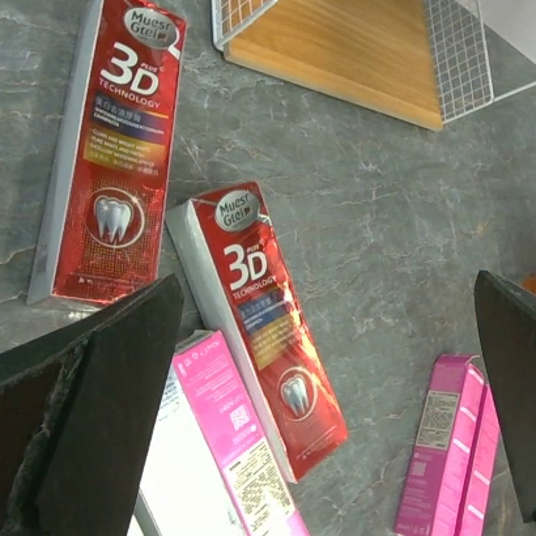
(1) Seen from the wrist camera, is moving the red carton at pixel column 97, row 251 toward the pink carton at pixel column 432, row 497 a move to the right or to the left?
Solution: Right.
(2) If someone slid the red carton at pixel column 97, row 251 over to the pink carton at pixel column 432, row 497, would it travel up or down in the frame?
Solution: Down.
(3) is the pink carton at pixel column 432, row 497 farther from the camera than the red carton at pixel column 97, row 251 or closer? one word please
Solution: Farther.
